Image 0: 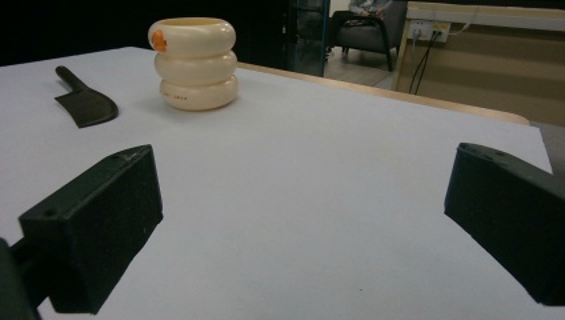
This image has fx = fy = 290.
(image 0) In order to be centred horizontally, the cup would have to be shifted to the right.
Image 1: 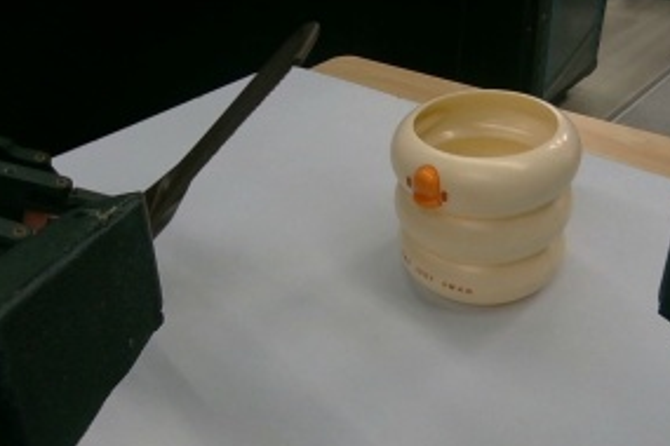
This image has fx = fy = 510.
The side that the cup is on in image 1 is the right.
